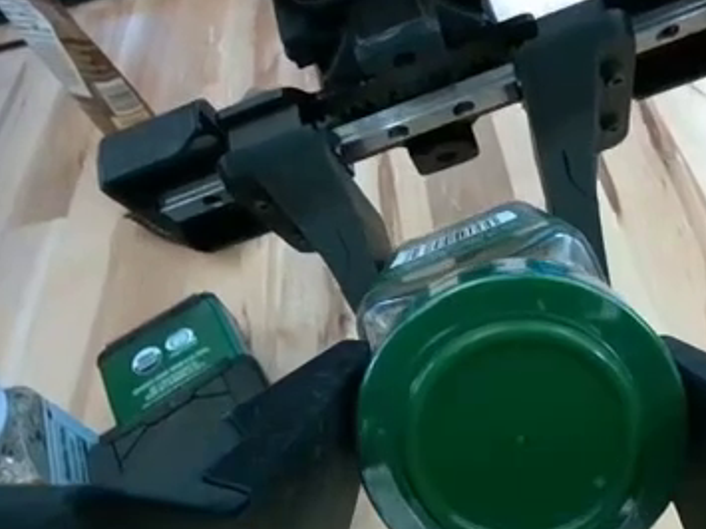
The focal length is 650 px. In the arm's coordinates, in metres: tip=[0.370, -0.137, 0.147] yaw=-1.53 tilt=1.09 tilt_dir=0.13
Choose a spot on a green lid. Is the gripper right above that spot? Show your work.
Green lid: at (518, 414)
Going straight down, the gripper lands at: (490, 370)
Error right in the image ≈ 0.004 m
Error up in the image ≈ -0.018 m
Image right, in the arm's axes = (cos(yaw), sin(yaw)) = (cos(-1.53), sin(-1.53)) = (0.041, -0.999)
Image up, in the arm's axes = (-sin(yaw), cos(yaw)) = (0.999, 0.041)
Move = error right × image right + error up × image up = 0.004 × (0.041, -0.999) + (-0.018) × (0.999, 0.041) = (-0.018, -0.005) m
Goal = tip + move = (0.370, -0.137) + (-0.018, -0.005) = (0.352, -0.142) m
Length of the move = √((-0.018)² + (-0.005)²) = 0.019 m
Lined up (within 0.02 m)? 0.019 < 0.02, so yes
